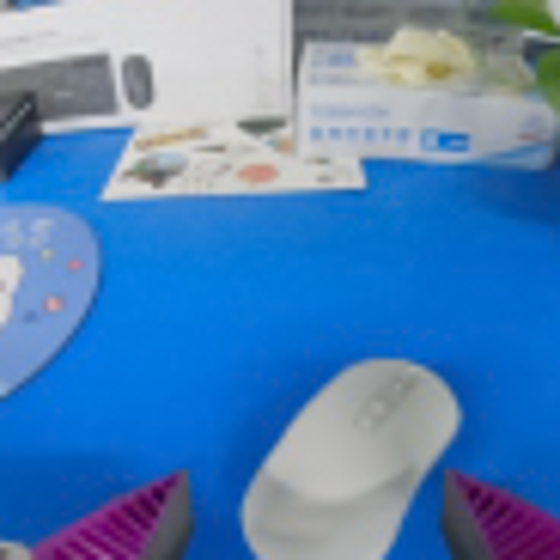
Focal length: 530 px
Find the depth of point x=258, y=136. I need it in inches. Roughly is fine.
It's roughly 19 in from the lens.

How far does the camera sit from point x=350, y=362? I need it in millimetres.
Depth: 278 mm.

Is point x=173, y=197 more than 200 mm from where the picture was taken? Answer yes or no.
Yes.

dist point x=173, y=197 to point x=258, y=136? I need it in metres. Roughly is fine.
~0.11 m

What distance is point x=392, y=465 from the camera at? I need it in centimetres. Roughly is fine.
The depth is 20 cm.

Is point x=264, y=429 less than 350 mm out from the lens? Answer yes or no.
Yes.

